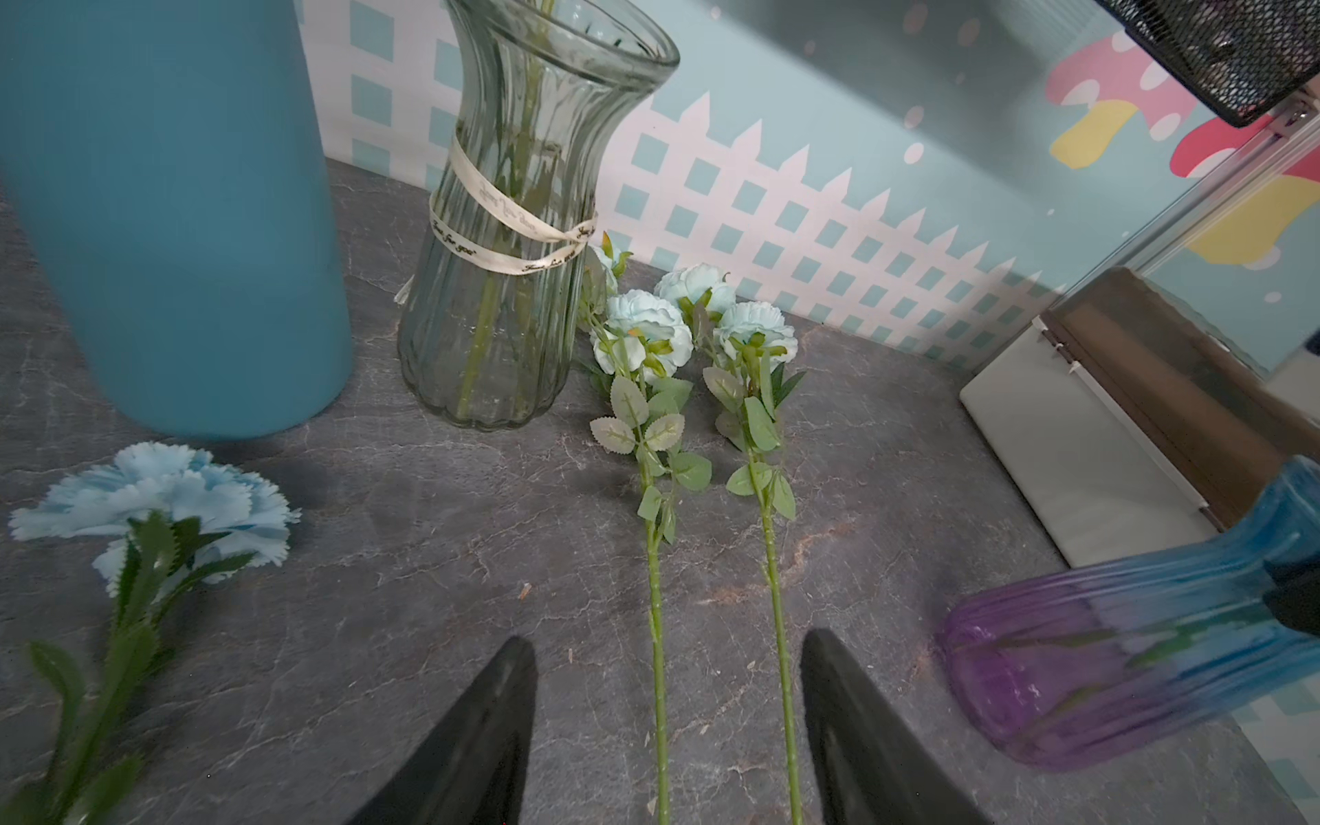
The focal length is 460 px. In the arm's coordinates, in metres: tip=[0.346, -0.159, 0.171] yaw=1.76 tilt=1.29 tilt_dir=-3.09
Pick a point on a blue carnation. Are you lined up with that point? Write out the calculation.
Blue carnation: pixel (155, 500)
Spot straight below the gripper: (512, 783)
Offset right in the image ≈ -0.149 m
Offset up in the image ≈ 0.060 m
Image right, in the arm's axes = (cos(yaw), sin(yaw)) = (cos(1.76), sin(1.76)) = (-0.188, 0.982)
Image up, in the arm's axes = (-sin(yaw), cos(yaw)) = (-0.982, -0.188)
Move = offset right × image right + offset up × image up = -0.149 × (-0.188, 0.982) + 0.060 × (-0.982, -0.188) = (-0.031, -0.158) m
Target = tip + move = (0.346, -0.159) + (-0.031, -0.158) = (0.315, -0.317) m
Distance to move = √((-0.031)² + (-0.158)²) = 0.161 m
Lined up (within 0.02 m)? 0.161 ≥ 0.02, so no
